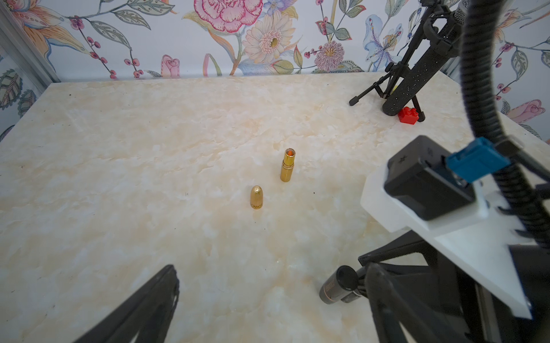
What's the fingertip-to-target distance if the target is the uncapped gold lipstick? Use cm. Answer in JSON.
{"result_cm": 20.9}
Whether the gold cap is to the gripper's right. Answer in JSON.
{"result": false}
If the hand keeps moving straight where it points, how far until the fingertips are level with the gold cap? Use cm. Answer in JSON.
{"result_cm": 16.2}
